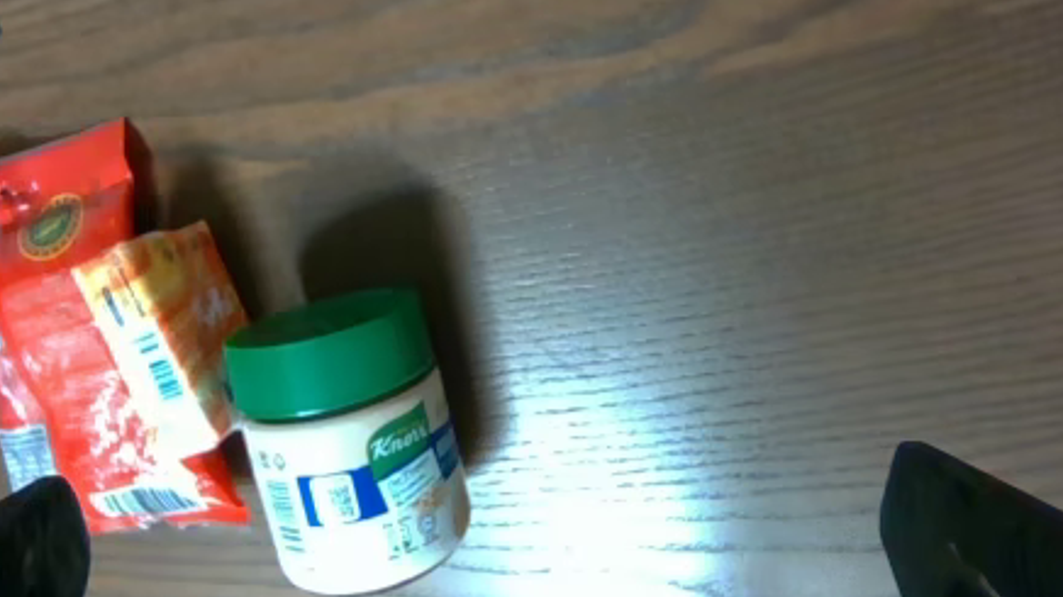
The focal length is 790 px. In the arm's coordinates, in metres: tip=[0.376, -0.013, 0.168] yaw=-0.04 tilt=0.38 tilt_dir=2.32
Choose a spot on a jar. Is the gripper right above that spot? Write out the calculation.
Jar: pixel (332, 366)
Going straight down, the gripper lands at: (611, 262)
Error right in the image ~ -0.073 m
Error up in the image ~ -0.024 m
Image right, in the arm's axes = (cos(yaw), sin(yaw)) = (cos(-0.04), sin(-0.04)) = (0.999, -0.040)
Image up, in the arm's axes = (-sin(yaw), cos(yaw)) = (0.040, 0.999)
Move = error right * image right + error up * image up = -0.073 * (0.999, -0.040) + (-0.024) * (0.040, 0.999) = (-0.074, -0.021) m
New position = tip + move = (0.376, -0.013) + (-0.074, -0.021) = (0.302, -0.034) m
Length of the move = sqrt((-0.074)**2 + (-0.021)**2) = 0.077 m
Lined up (within 0.02 m)? 0.077 >= 0.02, so no
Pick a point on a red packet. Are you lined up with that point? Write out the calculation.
Red packet: pixel (13, 220)
Going straight down, the gripper lands at: (611, 262)
Error right in the image ~ -0.229 m
Error up in the image ~ 0.007 m
Image right, in the arm's axes = (cos(yaw), sin(yaw)) = (cos(-0.04), sin(-0.04)) = (0.999, -0.040)
Image up, in the arm's axes = (-sin(yaw), cos(yaw)) = (0.040, 0.999)
Move = error right * image right + error up * image up = -0.229 * (0.999, -0.040) + 0.007 * (0.040, 0.999) = (-0.228, 0.016) m
New position = tip + move = (0.376, -0.013) + (-0.228, 0.016) = (0.148, 0.003) m
Length of the move = sqrt((-0.228)**2 + 0.016**2) = 0.229 m
Lined up (within 0.02 m)? 0.229 >= 0.02, so no
